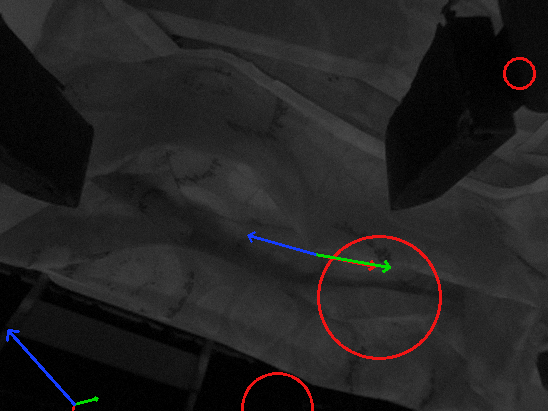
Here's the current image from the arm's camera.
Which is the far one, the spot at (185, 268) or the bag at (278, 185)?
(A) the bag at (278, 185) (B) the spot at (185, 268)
B
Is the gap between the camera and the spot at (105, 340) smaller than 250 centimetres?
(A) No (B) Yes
B
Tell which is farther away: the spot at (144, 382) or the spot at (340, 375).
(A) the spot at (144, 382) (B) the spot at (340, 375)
A
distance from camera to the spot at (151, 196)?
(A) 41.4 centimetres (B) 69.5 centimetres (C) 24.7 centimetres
C
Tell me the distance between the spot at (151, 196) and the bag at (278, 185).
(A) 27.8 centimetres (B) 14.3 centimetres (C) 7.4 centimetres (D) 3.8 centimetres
B
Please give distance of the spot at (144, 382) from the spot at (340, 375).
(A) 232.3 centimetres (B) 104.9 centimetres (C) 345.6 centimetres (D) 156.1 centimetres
D
